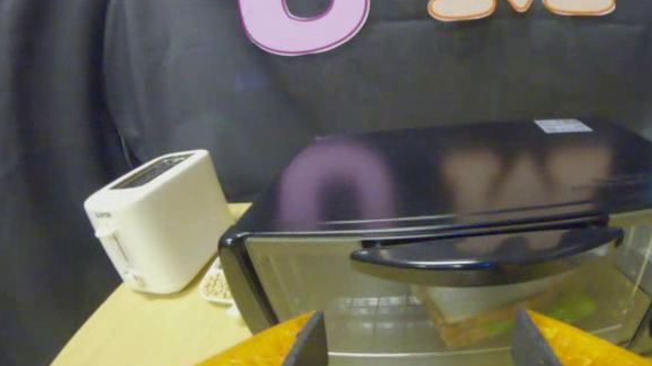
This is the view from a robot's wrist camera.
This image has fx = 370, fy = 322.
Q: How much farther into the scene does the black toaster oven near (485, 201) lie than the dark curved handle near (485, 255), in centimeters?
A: Approximately 3.8 cm.
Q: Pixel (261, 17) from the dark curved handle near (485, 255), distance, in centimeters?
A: Approximately 63.9 cm.
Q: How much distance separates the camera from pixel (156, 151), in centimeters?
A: Approximately 82.2 cm.
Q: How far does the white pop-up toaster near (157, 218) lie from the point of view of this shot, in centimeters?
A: Approximately 43.1 cm.
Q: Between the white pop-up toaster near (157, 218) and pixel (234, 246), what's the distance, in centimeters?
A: Approximately 28.5 cm.
